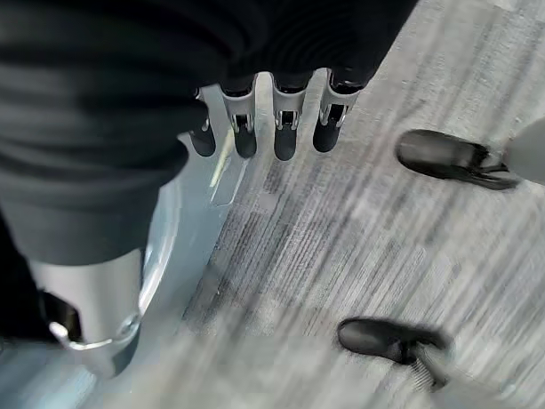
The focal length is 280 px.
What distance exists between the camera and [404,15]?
0.072 m

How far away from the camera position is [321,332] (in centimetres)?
50.3

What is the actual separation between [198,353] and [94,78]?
60.0cm

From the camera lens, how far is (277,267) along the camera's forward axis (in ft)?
1.662

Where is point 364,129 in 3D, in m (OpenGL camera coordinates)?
(0.151, 0.123, -0.478)

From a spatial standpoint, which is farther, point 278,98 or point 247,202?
point 247,202

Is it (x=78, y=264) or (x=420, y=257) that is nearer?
(x=78, y=264)

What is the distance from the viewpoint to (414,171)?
47.7cm

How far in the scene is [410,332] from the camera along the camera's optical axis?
48.4cm

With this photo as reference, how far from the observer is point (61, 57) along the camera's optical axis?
0.127 feet

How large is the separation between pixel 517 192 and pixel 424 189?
13.9 cm

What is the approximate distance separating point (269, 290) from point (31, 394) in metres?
0.358

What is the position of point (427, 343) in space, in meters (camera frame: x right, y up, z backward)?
(0.264, -0.239, -0.481)

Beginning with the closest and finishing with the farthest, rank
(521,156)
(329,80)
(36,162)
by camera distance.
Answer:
(36,162) → (329,80) → (521,156)

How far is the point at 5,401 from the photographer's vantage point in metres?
0.189

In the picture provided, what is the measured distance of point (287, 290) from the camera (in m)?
0.506

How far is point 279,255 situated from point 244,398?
298mm

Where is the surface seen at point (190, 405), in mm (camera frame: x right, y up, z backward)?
(-169, -417, -552)

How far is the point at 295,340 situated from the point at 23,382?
40.5cm

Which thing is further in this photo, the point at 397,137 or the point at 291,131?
the point at 397,137

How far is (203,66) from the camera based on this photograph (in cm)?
5.6

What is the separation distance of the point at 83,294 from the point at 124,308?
0.013 metres

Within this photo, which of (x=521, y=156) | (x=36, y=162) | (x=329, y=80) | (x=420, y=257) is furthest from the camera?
(x=420, y=257)
